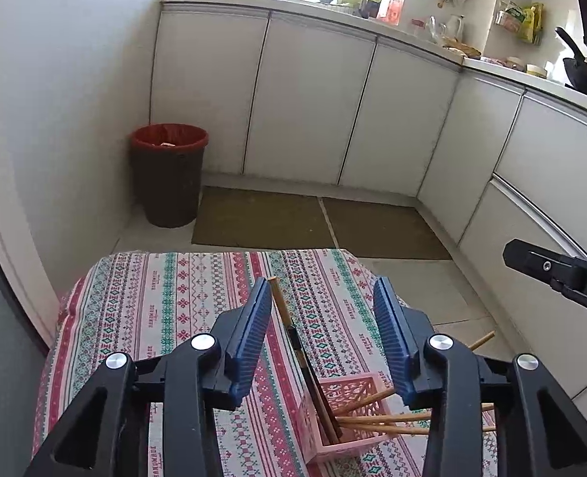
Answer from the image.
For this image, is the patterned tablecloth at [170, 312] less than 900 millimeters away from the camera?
yep

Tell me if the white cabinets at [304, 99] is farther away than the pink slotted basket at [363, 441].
yep

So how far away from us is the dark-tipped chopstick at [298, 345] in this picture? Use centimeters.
approx. 23.5 centimeters

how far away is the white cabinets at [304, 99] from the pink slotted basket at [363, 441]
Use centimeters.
approx. 105.6 centimeters

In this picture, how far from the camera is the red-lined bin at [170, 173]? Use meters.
approx. 0.852 meters

